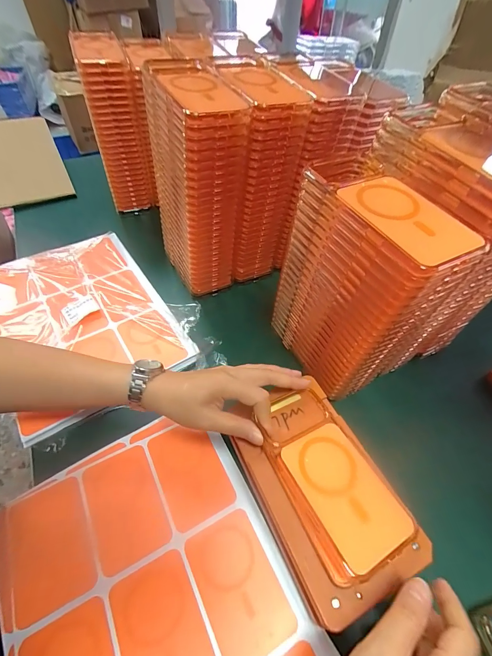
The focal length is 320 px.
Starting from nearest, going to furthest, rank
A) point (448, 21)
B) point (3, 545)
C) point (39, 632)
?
1. point (39, 632)
2. point (3, 545)
3. point (448, 21)

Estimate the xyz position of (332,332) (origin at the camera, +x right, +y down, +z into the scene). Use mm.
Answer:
(100, 5, 367)

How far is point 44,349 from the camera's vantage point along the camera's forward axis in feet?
1.13

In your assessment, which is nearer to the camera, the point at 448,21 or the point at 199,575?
the point at 199,575

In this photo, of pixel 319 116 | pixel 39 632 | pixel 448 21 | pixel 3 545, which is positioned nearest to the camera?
pixel 39 632

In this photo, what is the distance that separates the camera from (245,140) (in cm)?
37.2

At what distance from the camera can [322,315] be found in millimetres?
366

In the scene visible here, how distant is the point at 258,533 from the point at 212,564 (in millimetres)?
53

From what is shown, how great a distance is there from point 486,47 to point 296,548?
1.71m

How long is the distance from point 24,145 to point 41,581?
1022mm

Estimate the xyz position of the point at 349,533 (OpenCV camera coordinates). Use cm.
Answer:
(8.6, 17.0, 26.2)

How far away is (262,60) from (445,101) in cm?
26.5

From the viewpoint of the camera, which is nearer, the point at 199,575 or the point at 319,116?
the point at 199,575

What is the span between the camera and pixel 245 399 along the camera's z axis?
31.0 centimetres

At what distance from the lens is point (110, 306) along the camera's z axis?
1.644 ft

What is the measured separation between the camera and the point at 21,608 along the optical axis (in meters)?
0.28

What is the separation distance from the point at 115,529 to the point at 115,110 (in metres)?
0.64

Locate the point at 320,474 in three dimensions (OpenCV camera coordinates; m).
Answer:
(0.069, 0.135, 0.292)

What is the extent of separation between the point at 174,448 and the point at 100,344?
0.19m

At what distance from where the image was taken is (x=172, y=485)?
35.4 cm

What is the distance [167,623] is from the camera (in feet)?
0.93

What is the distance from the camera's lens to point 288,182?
44.7 centimetres
